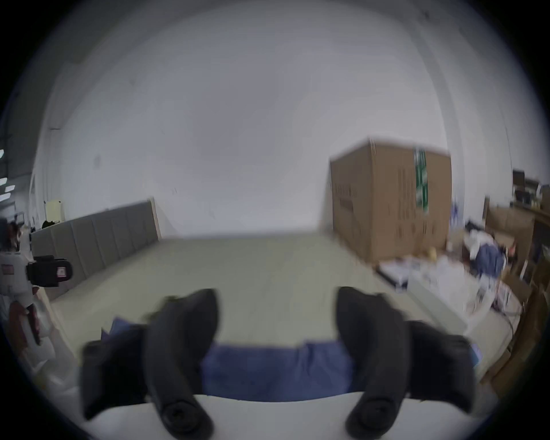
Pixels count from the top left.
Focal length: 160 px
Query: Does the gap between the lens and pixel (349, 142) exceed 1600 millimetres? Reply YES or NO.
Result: NO
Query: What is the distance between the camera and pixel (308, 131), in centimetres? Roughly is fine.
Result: It's about 106 centimetres away.
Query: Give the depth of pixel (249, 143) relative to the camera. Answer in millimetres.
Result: 1096 millimetres or so.
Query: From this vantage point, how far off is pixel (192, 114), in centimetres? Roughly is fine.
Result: Its depth is about 104 centimetres.
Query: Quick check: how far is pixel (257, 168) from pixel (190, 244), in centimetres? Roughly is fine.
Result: My estimate is 74 centimetres.
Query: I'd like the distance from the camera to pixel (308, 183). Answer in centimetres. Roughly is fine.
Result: Roughly 115 centimetres from the viewpoint.
